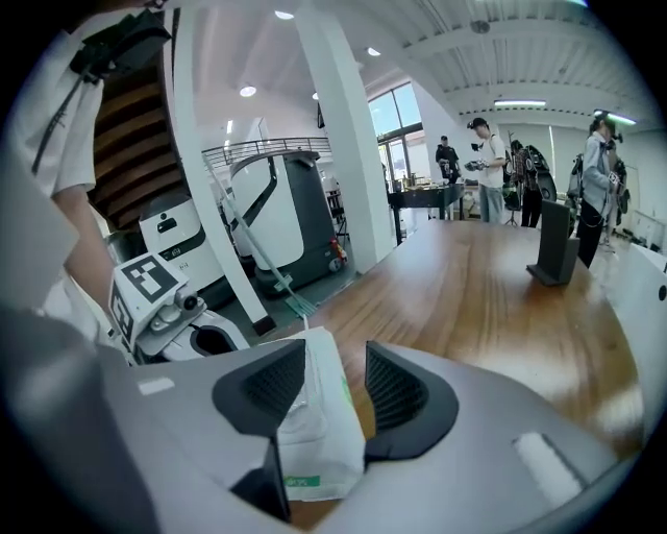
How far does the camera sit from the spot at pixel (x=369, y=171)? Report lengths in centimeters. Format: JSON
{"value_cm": 85.9}
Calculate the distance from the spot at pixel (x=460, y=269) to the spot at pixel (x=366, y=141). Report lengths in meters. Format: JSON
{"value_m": 0.900}
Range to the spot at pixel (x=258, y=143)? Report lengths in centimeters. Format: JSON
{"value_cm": 486.2}
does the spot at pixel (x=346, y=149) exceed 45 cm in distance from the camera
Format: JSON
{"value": true}
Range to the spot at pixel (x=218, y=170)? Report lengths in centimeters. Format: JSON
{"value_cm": 406.7}
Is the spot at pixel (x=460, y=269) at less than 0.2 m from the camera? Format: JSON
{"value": false}
